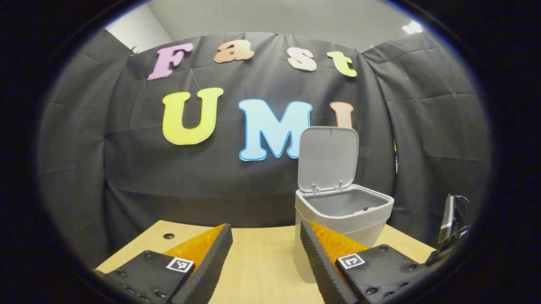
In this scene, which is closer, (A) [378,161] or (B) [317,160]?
(B) [317,160]

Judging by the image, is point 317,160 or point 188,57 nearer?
point 317,160

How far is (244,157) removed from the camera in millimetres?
739

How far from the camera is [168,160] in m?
0.679

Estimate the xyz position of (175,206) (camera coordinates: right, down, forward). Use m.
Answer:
(-0.516, 0.334, 0.664)

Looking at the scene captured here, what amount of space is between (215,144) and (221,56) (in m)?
0.700

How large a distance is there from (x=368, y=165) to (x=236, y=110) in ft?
2.995

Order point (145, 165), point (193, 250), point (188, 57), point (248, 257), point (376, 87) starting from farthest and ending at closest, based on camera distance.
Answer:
point (376, 87) → point (188, 57) → point (145, 165) → point (248, 257) → point (193, 250)

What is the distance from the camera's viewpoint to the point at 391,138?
0.938 m

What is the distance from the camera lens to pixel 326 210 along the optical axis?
0.438 m

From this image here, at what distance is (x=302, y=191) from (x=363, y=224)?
23.8 centimetres

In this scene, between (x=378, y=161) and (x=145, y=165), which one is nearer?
(x=145, y=165)

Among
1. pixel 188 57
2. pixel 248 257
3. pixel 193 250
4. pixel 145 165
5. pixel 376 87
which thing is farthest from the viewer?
pixel 376 87

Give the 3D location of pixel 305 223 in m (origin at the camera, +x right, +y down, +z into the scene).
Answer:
(0.038, 0.084, 0.139)

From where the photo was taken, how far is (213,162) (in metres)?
0.716

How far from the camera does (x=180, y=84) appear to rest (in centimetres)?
73.2

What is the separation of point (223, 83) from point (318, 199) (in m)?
0.823

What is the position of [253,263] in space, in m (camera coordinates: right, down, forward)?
(-0.055, 0.457, 0.406)

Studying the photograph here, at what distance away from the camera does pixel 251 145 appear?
751 millimetres

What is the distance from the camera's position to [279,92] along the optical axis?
827 millimetres

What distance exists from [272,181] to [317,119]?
19.04 inches

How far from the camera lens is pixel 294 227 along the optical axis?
0.703m

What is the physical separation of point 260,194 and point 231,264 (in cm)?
41.3
